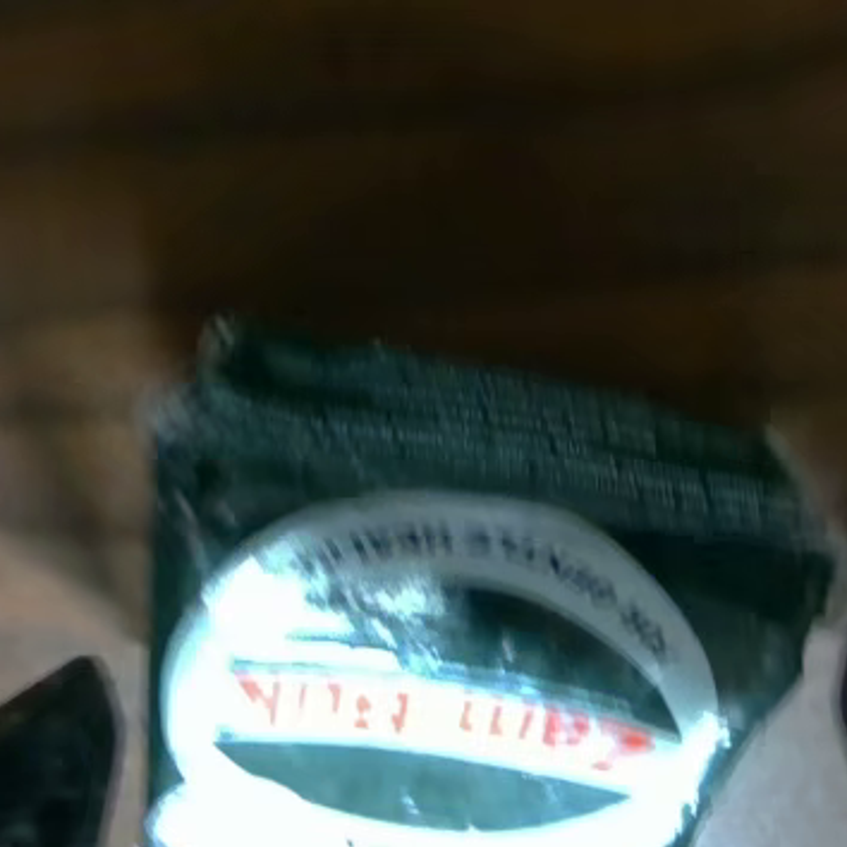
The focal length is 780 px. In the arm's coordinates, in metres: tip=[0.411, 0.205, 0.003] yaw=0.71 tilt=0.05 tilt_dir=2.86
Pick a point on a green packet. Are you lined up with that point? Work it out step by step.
Green packet: pixel (494, 575)
Where the gripper would land: (455, 711)
Offset right in the picture ≈ 0.004 m
Offset up in the picture ≈ 0.027 m
Picture right, in the arm's axes = (cos(yaw), sin(yaw)) = (cos(0.71), sin(0.71)) = (0.758, 0.652)
Picture up, in the arm's axes = (-sin(yaw), cos(yaw)) = (-0.652, 0.758)
Move = offset right · picture right + offset up · picture up = 0.004 · (0.758, 0.652) + 0.027 · (-0.652, 0.758) = (-0.015, 0.023) m
New position = tip + move = (0.411, 0.205) + (-0.015, 0.023) = (0.396, 0.228) m
Distance to move = √((-0.015)² + 0.023²) = 0.027 m
Lined up (within 0.02 m)? 0.027 ≥ 0.02, so no
